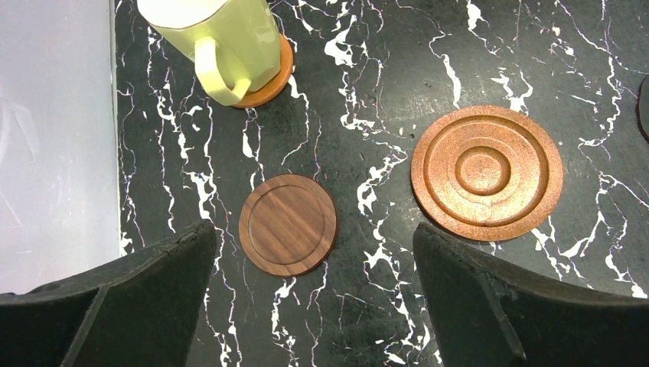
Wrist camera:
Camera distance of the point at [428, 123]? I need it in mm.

Approx. 285 millimetres

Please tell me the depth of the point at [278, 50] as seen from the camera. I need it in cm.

Approx. 29.6 centimetres

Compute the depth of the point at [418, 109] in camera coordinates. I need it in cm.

Approx. 29.0 centimetres

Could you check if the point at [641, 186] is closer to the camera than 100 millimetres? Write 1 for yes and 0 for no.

0

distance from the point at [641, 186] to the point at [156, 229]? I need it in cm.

Approx. 40.5 centimetres

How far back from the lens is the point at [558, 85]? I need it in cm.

Approx. 26.7 centimetres

